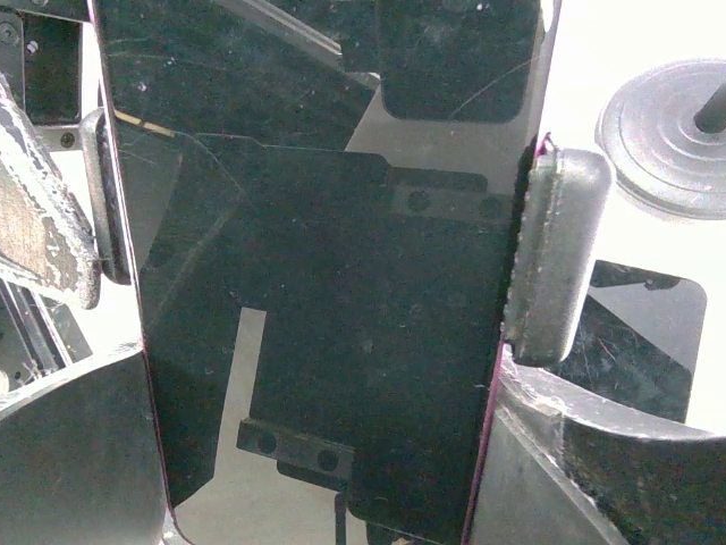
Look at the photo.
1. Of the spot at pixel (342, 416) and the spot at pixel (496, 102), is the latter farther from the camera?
no
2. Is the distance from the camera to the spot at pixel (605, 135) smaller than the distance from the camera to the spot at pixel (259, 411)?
no
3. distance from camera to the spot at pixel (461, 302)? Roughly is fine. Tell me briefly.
0.08 m or so.
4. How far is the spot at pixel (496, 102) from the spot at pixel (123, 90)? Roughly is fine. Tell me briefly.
0.06 m or so.
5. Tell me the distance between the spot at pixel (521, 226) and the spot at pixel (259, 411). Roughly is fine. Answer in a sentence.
It's about 0.05 m.
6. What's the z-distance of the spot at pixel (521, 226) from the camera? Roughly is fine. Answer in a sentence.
Its depth is about 0.07 m.
